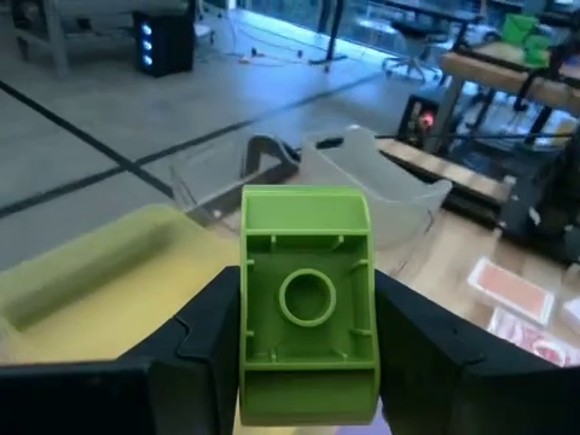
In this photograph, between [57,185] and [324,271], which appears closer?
[324,271]

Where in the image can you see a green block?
(307, 306)

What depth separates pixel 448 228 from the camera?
597 millimetres

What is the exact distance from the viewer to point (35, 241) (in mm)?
1613

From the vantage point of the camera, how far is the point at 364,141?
2.122 feet

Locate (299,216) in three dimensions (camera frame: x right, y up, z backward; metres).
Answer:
(0.002, 0.000, -0.100)

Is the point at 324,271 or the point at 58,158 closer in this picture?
the point at 324,271

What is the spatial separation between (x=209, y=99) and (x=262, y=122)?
58.8cm

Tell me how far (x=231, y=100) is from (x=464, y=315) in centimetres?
306.2

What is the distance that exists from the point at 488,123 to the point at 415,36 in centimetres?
158.2

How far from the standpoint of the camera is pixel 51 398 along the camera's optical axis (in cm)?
3.4

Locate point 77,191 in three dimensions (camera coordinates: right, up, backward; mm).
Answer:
(-1079, 132, -1943)

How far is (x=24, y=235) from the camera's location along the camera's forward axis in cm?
162.8

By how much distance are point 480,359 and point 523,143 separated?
311.9 centimetres

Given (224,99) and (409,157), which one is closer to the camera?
(409,157)

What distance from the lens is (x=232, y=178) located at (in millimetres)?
620

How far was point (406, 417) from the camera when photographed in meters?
0.078

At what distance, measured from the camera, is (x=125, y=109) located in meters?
2.812
